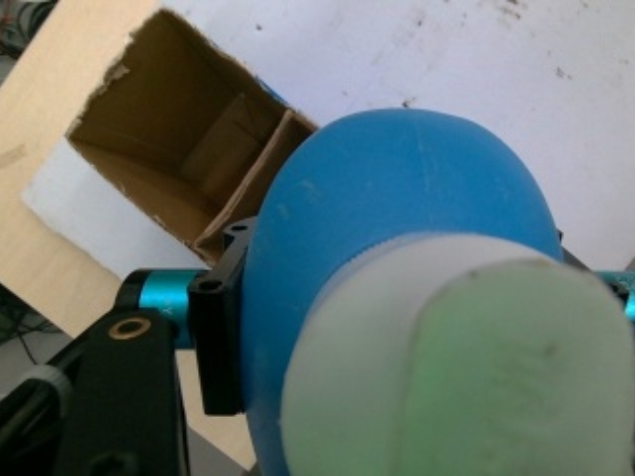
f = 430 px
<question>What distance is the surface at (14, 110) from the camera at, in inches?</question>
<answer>About 17.4 inches from the camera.</answer>
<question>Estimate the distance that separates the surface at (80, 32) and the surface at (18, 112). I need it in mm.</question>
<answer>Around 99 millimetres.</answer>
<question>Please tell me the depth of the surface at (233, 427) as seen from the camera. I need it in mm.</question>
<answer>Estimated at 429 millimetres.</answer>
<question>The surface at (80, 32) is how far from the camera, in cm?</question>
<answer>That's 42.9 centimetres.</answer>
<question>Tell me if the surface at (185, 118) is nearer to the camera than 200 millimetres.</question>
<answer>no</answer>
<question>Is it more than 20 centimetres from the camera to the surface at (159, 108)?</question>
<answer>yes</answer>
